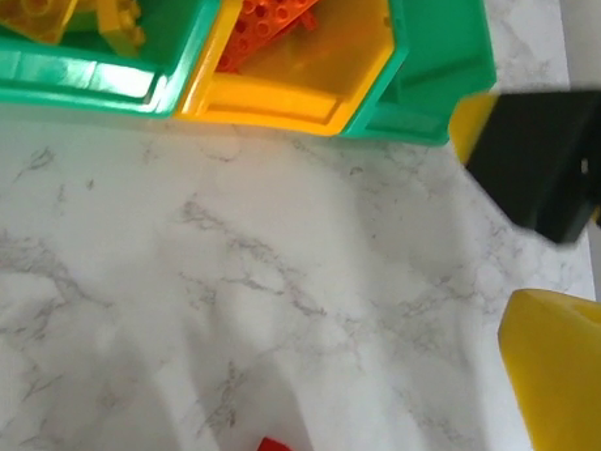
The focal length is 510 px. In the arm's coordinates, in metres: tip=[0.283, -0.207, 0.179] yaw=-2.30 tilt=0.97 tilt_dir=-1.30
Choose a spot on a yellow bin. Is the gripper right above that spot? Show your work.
Yellow bin: at (320, 76)
Where the gripper would land: (8, 292)
Gap right in the image ~ 0.166 m
Gap up in the image ~ 0.136 m
Image right, in the arm's axes = (cos(yaw), sin(yaw)) = (cos(-2.30), sin(-2.30)) = (-0.666, -0.746)
Image up, in the arm's axes = (-sin(yaw), cos(yaw)) = (0.746, -0.666)
Move = gap right * image right + gap up * image up = 0.166 * (-0.666, -0.746) + 0.136 * (0.746, -0.666) = (-0.009, -0.214) m
Goal = tip + move = (0.283, -0.207) + (-0.009, -0.214) = (0.274, -0.421) m
Distance to move = sqrt((-0.009)**2 + (-0.214)**2) = 0.214 m
Lined up (within 0.02 m)? 0.214 >= 0.02, so no
